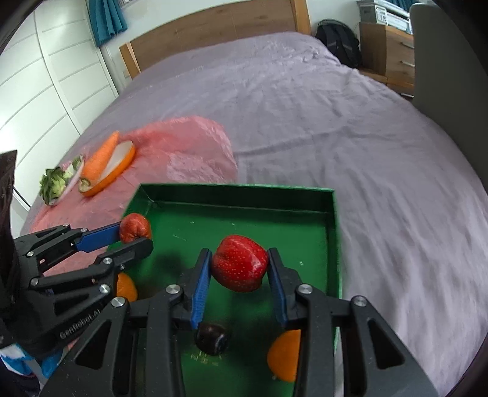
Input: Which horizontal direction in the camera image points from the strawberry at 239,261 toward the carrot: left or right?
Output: left
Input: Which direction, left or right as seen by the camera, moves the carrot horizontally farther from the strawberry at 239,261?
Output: left
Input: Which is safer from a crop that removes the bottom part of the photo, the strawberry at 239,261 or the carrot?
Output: the carrot
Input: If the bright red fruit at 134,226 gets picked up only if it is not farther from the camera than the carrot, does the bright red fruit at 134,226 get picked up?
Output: yes
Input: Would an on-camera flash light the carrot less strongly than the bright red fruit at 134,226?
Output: yes
